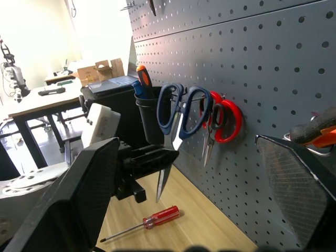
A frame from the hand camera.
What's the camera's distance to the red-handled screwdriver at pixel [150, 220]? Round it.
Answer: about 45 centimetres
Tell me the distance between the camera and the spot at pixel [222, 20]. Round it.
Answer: about 29 centimetres
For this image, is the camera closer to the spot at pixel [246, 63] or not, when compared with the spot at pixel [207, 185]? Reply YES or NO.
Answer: YES
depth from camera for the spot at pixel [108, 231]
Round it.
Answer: about 46 centimetres
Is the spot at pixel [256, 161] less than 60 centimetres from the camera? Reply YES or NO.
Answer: YES
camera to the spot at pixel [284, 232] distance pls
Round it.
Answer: about 30 centimetres
